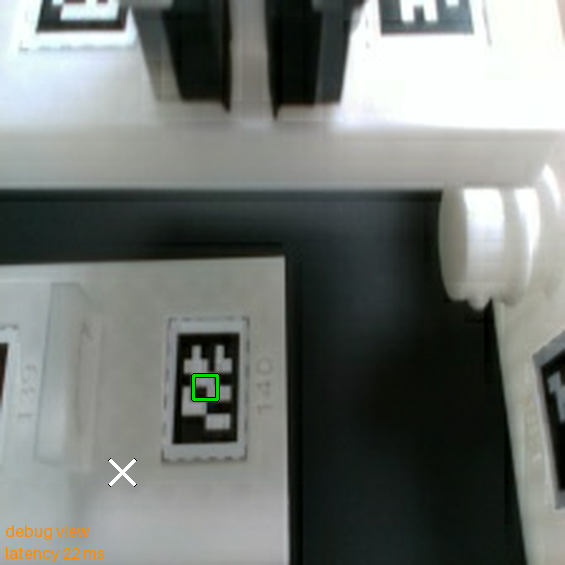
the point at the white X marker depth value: 4.7 inches
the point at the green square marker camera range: 4.9 inches
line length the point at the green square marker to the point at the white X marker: 1.1 inches
